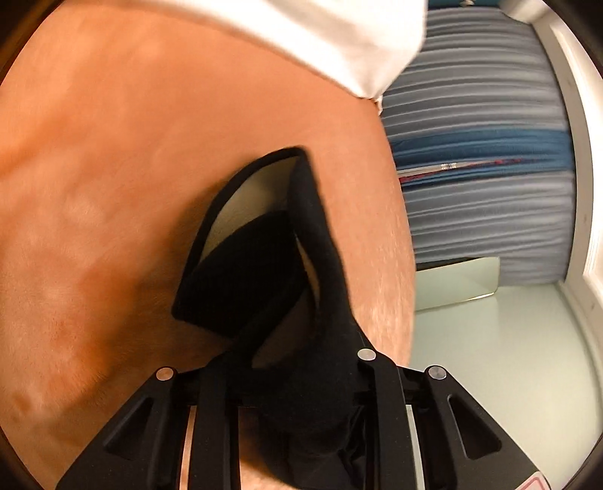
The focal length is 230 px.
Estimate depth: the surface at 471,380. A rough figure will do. The depth is 1.2 m.
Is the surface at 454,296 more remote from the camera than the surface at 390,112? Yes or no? Yes
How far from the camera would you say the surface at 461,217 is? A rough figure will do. Looks like 1.7 m.
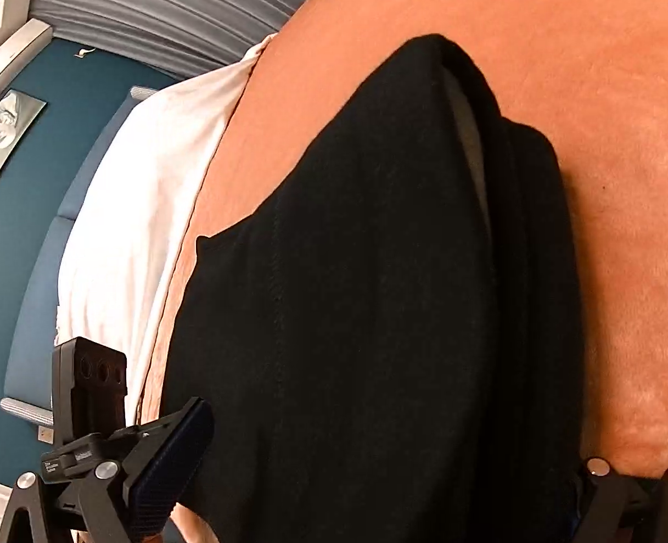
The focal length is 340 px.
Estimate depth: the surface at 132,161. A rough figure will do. The depth is 0.8 m.
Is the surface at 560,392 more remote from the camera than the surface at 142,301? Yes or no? No
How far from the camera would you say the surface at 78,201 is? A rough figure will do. Looks like 1.4 m.
